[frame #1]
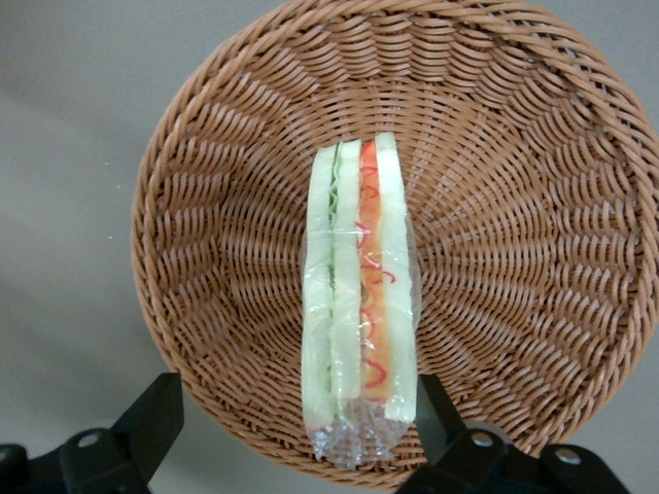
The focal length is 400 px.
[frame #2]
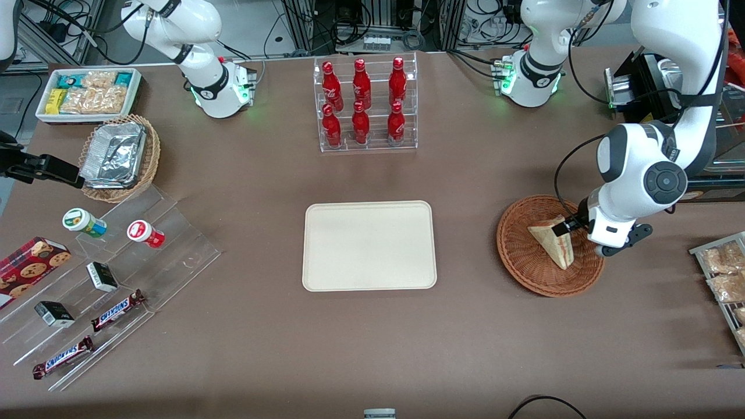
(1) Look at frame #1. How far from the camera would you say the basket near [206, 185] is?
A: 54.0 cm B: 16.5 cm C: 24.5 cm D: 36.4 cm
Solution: C
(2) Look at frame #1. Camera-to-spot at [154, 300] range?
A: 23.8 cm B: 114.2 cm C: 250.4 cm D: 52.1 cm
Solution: A
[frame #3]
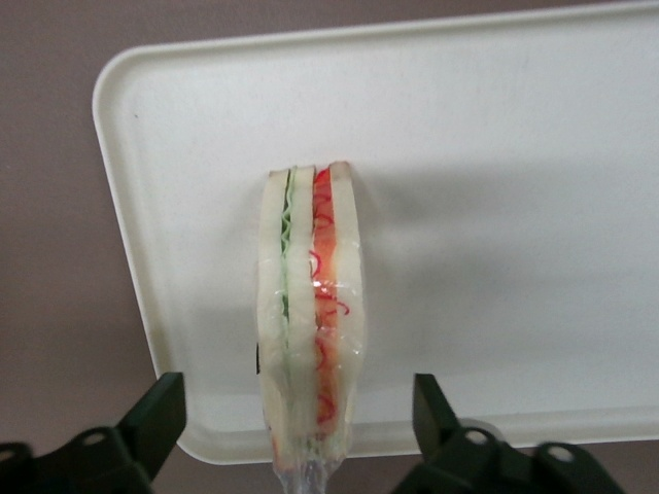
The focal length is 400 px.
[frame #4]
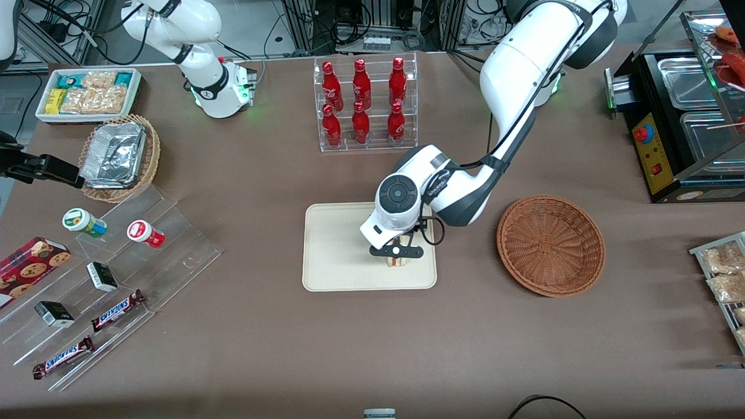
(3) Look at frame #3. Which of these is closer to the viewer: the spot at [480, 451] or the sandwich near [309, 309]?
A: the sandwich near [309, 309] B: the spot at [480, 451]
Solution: B
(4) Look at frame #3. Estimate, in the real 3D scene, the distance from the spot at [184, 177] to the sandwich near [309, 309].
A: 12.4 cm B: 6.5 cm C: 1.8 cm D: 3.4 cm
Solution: A
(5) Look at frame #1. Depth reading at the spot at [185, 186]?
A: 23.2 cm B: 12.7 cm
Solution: A
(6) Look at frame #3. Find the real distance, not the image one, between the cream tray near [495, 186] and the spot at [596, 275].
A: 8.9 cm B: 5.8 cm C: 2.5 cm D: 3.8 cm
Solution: A
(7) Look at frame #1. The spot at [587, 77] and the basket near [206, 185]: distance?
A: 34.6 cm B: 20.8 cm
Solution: B
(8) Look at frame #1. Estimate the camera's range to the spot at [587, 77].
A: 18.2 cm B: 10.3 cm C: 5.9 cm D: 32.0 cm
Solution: A
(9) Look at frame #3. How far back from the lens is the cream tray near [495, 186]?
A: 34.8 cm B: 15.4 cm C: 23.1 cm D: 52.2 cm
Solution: C
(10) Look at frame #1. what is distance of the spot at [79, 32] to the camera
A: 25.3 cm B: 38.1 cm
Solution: A
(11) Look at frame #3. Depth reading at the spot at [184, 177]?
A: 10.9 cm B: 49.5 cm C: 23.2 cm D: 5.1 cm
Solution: C
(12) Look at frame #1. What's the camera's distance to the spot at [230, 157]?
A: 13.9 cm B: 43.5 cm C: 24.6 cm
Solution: C
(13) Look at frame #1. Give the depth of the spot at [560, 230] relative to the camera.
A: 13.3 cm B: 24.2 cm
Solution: B
